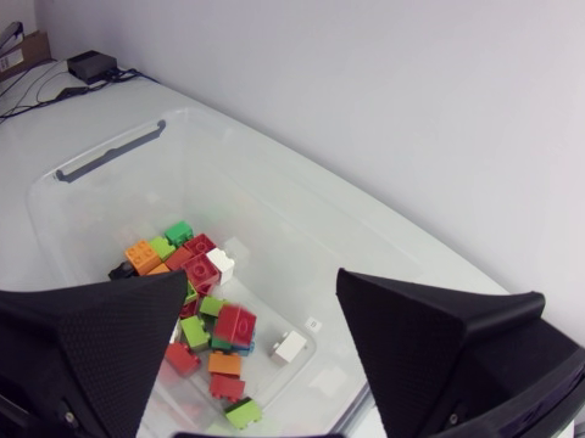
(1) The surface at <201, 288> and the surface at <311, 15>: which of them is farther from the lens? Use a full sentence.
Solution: Seen from the camera, of the surface at <201, 288> and the surface at <311, 15> the further one is the surface at <311, 15>.
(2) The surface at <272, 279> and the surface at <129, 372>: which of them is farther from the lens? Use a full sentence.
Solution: Seen from the camera, of the surface at <272, 279> and the surface at <129, 372> the further one is the surface at <272, 279>.
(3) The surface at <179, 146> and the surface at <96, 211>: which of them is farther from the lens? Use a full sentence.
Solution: Seen from the camera, of the surface at <179, 146> and the surface at <96, 211> the further one is the surface at <179, 146>.
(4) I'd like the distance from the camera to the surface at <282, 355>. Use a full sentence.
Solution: Relative to the camera, the surface at <282, 355> sits at a depth of 25.5 centimetres.
